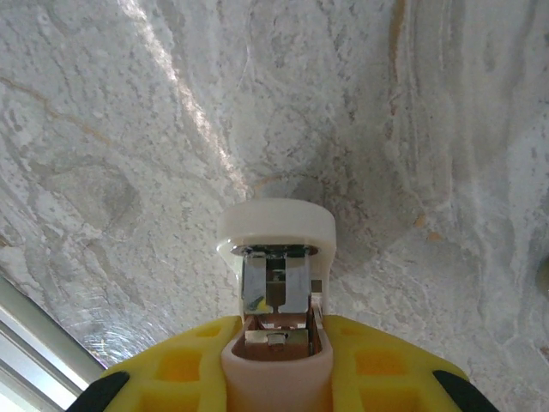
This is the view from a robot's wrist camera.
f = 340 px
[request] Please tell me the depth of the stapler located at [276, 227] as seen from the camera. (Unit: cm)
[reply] 7.7 cm
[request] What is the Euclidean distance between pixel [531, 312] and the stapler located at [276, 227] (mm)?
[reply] 101 mm
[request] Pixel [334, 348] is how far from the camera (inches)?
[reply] 2.8 in
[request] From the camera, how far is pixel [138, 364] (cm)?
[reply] 6.7 cm
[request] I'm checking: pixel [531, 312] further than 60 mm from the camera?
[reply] yes
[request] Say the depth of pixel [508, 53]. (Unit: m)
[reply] 0.079 m
